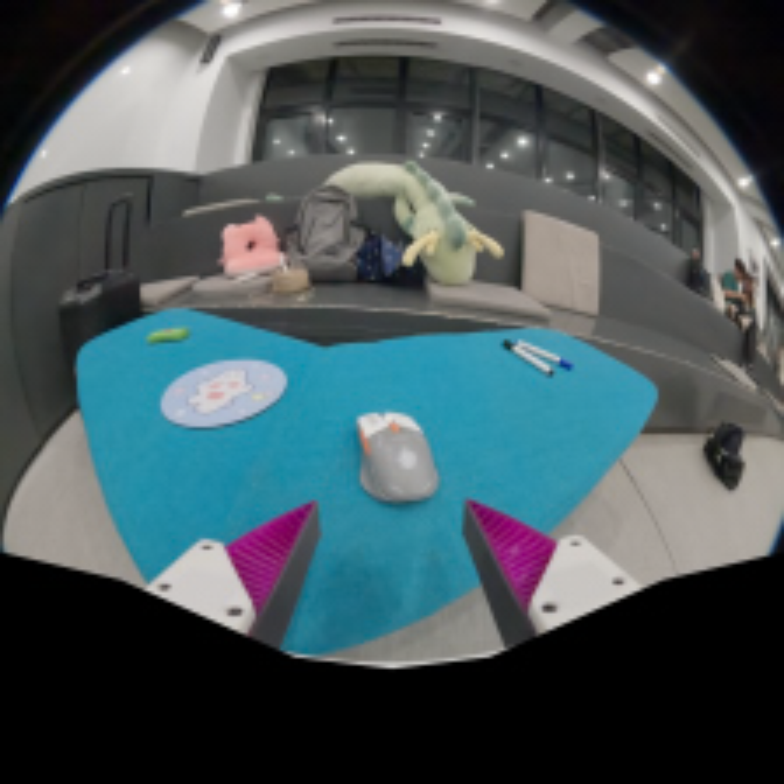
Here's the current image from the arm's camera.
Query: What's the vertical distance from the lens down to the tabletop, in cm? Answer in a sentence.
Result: The lens's height over the tabletop is 21.1 centimeters.
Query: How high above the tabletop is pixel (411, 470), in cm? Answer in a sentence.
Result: Relative to the tabletop, the height of pixel (411, 470) is 3.0 centimeters.
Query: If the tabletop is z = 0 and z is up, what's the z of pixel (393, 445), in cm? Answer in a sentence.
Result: Relative to the tabletop, the height of pixel (393, 445) is 3.8 centimeters.
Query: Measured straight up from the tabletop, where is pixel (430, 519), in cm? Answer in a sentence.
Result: Measured up from the tabletop, pixel (430, 519) is at 0.0 centimeters.
